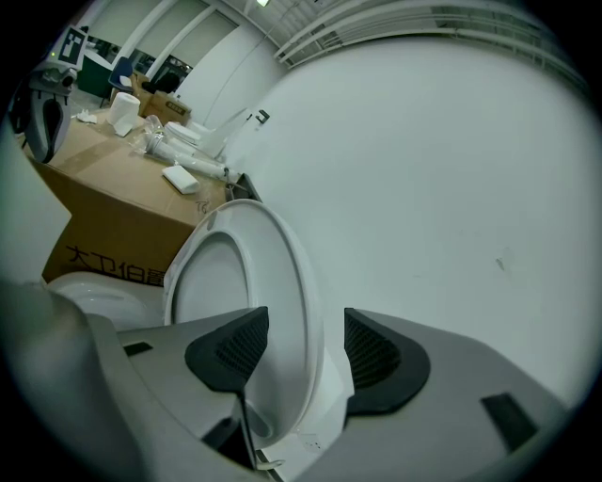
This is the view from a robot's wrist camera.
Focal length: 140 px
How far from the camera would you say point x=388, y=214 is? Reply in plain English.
The z-distance from the camera to point x=388, y=214 is 291 mm.
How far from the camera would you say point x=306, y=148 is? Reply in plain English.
The z-distance from the camera to point x=306, y=148 is 558 mm.
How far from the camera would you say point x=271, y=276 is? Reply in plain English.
The z-distance from the camera to point x=271, y=276 is 114 mm.
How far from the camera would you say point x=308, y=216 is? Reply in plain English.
The z-distance from the camera to point x=308, y=216 is 430 mm.
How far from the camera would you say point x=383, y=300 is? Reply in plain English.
The z-distance from the camera to point x=383, y=300 is 249 mm.
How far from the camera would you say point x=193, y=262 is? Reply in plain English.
The z-distance from the camera to point x=193, y=262 is 179 mm.
